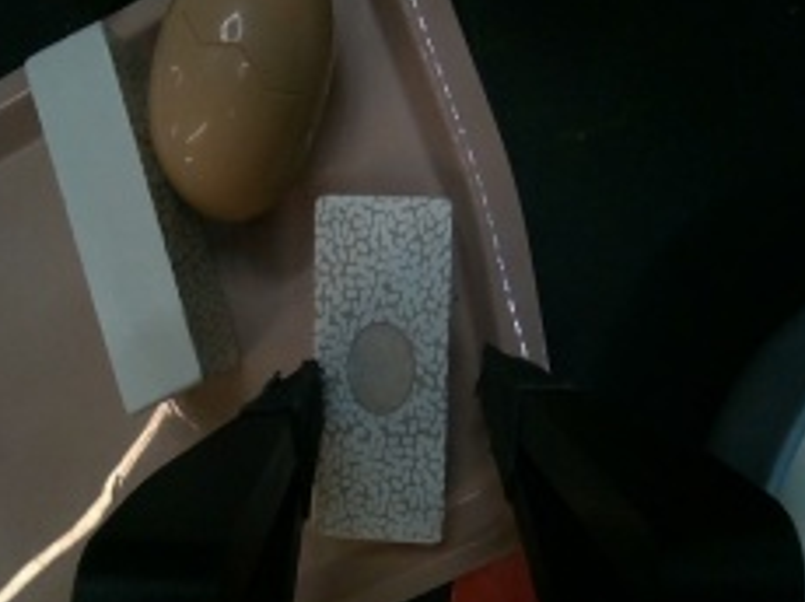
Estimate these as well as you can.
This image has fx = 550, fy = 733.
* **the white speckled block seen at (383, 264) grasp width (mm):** 31
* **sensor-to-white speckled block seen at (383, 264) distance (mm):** 139
